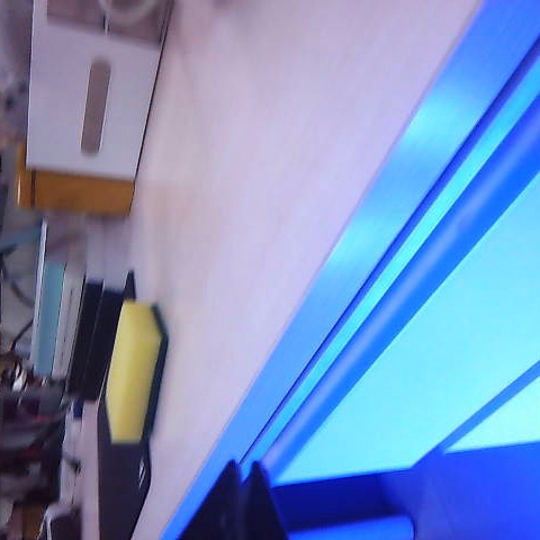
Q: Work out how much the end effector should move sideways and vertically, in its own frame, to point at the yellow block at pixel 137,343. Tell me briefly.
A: Move 121 mm to the left and 190 mm down.
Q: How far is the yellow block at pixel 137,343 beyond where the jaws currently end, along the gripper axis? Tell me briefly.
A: Approximately 261 mm.
